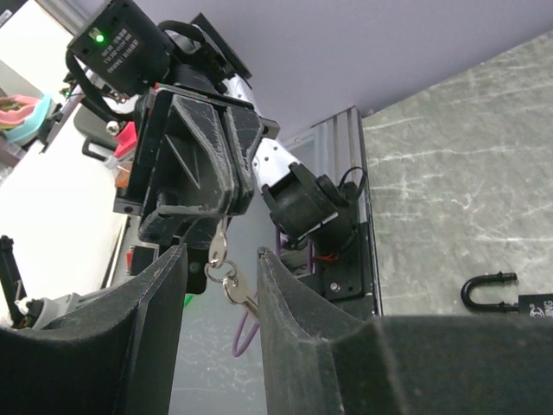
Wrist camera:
In the pointing direction, the distance still to close between the jaws and the black padlock at (552,304) is 6.5 centimeters.
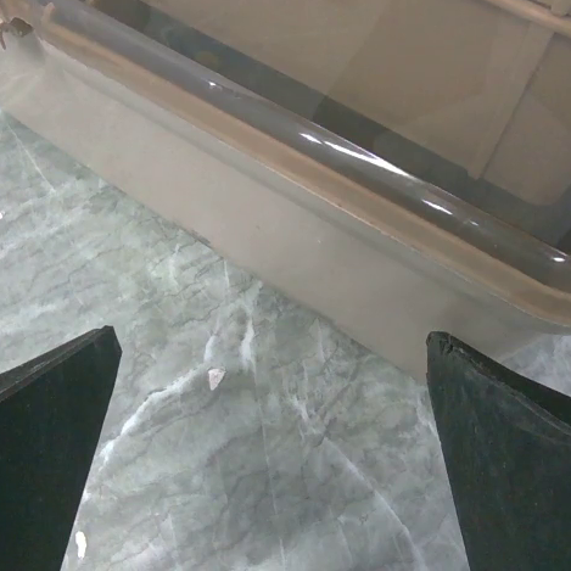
In the pointing direction, the distance still to close between the jaws and the box at (346,217) is 1.1 centimeters.
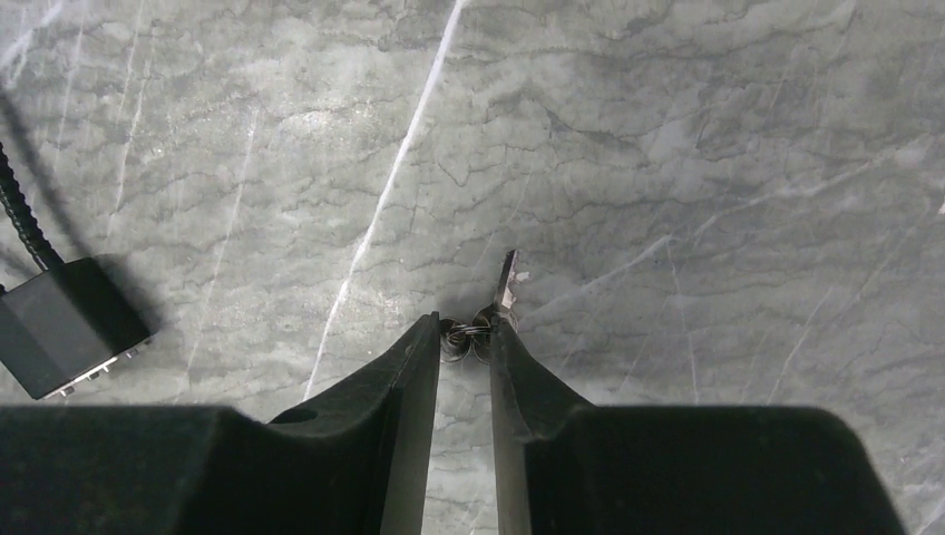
In the pointing direction, the distance still to close between the jaws and the silver key at (509,276) is 1.3 centimeters.
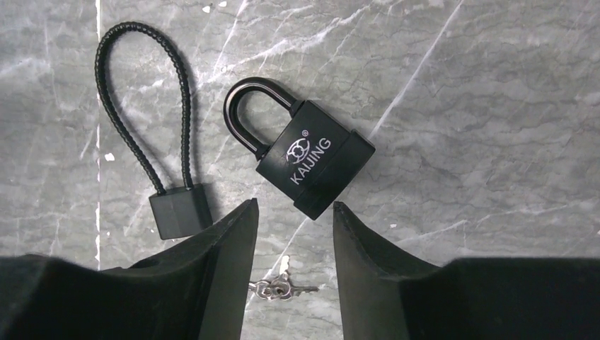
In the pointing direction, the distance still to close between the jaws and the black KAIJING padlock at (315,166) is 3.2 centimeters.
